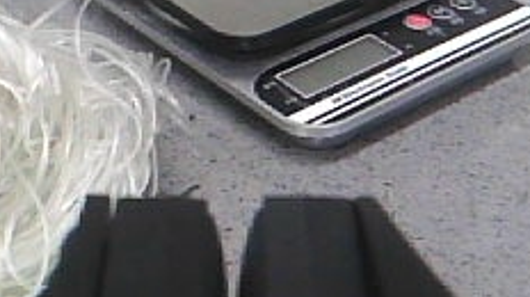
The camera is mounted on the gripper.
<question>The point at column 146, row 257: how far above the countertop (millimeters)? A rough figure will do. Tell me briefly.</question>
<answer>Measured up from the countertop, the point at column 146, row 257 is at 201 mm.</answer>
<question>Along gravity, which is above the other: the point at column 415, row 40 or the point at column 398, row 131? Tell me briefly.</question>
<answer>The one that's higher is the point at column 415, row 40.</answer>
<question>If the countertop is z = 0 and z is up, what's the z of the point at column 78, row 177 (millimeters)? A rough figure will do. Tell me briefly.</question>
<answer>Measured up from the countertop, the point at column 78, row 177 is at 39 mm.</answer>
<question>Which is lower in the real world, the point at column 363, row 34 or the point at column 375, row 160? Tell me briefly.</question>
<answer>The one that's lower is the point at column 375, row 160.</answer>
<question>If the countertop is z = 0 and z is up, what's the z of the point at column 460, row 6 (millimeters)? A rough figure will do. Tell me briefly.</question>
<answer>The point at column 460, row 6 is 23 mm above the countertop.</answer>
